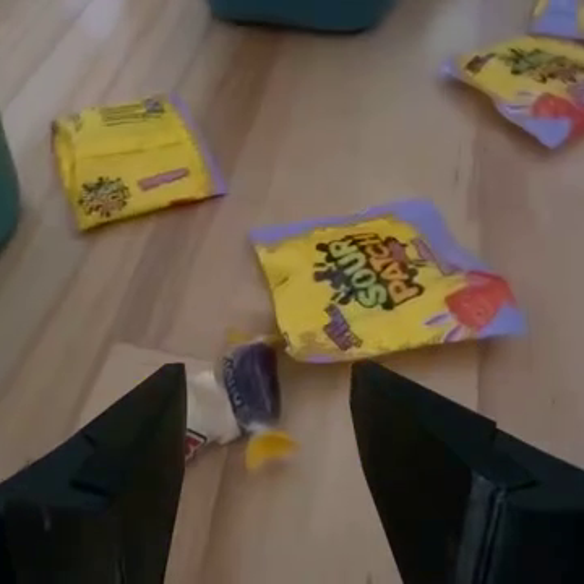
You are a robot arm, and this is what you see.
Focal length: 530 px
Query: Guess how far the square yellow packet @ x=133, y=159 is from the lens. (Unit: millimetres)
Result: The square yellow packet @ x=133, y=159 sits about 252 millimetres away.
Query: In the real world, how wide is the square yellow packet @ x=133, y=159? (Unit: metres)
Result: Just about 0.071 metres.
